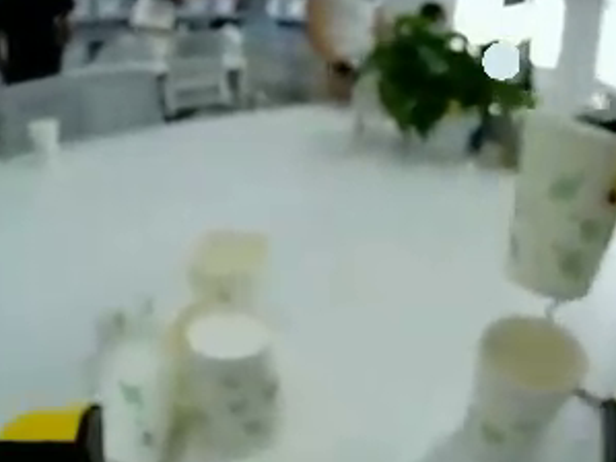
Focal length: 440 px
Is the point at (227, 97) less than 200 cm away from where the picture was taken? (Y/N)
N
Please report the distance between the lens and the point at (233, 302). Round it. Tell me briefly.
About 35 cm.
What's the distance from my viewpoint to the point at (427, 310)? Round it. Answer in a sentence.
I'd say 42 cm.
For this image, is the camera closer to the point at (563, 31) or not, when compared with the point at (71, 252)? (Y/N)
N
Please tell me whether the point at (446, 149) or the point at (192, 114) is farther from the camera. Tell me briefly.
The point at (192, 114), by depth.
Roughly how far is the point at (233, 302) from the point at (446, 149) in the actual scene? Round it. Answer in a sentence.
My estimate is 72 cm.
